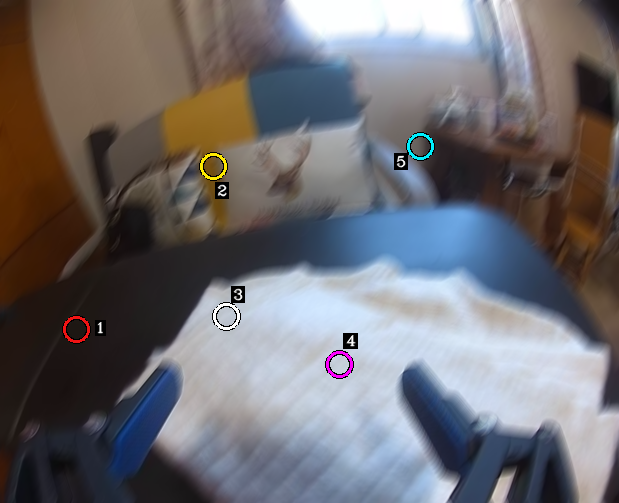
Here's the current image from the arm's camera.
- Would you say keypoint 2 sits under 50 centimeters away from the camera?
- No
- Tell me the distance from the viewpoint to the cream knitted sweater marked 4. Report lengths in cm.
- The distance from the camera to the cream knitted sweater marked 4 is 23.3 centimeters.
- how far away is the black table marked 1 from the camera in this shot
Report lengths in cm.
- The black table marked 1 has a depth from the camera of 36.6 centimeters.
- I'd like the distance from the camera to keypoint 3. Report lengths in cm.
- The distance between the lens and keypoint 3 is 31.3 centimeters.
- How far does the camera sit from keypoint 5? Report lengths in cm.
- In camera coordinates, keypoint 5 has a depth of 118.3 centimeters.
